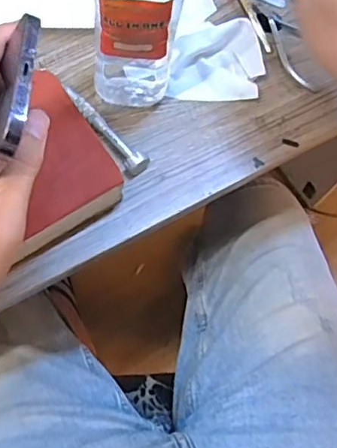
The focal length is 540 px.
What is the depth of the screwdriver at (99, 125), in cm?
42.5
